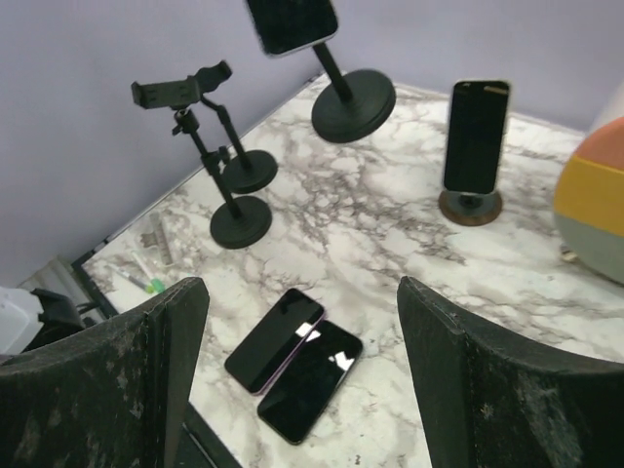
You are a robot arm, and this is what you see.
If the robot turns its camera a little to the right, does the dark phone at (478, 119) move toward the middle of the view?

Yes.

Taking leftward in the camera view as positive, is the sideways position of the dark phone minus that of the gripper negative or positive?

Negative.

